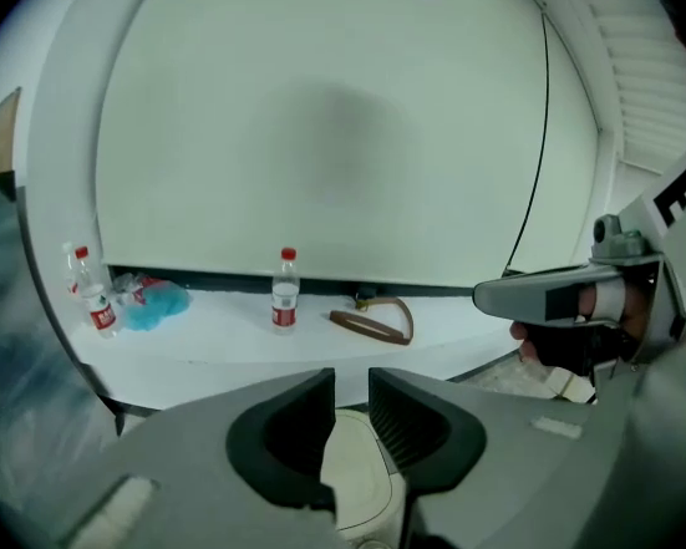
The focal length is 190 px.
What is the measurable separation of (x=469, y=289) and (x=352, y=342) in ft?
2.743

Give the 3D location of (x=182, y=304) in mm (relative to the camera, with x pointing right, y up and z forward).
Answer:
(-472, -85, 451)

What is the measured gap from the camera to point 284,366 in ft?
1.314

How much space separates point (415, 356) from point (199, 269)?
686mm

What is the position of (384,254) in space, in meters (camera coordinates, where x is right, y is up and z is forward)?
(0.131, 0.064, 0.589)

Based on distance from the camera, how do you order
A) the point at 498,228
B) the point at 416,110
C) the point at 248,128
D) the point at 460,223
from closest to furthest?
the point at 248,128 < the point at 416,110 < the point at 460,223 < the point at 498,228

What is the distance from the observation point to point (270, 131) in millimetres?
366

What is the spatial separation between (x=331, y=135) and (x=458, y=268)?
0.676 metres

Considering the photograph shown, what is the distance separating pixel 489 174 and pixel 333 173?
615 mm

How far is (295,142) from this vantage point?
393mm

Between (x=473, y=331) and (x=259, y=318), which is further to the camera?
(x=473, y=331)

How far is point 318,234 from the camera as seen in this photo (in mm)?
507

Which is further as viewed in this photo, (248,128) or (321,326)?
(321,326)

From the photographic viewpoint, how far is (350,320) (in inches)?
21.91

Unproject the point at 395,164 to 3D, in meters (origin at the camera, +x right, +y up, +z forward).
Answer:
(0.146, 0.309, 0.477)

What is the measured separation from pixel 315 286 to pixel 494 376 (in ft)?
4.008

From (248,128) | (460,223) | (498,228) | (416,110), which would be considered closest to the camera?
(248,128)

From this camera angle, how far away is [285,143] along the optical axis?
1.276ft

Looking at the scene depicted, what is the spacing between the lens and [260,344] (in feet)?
1.398

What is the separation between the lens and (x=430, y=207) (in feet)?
1.840

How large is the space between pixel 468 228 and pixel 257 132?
76.0 centimetres

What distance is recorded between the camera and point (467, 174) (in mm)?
544

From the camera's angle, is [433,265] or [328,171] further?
[433,265]
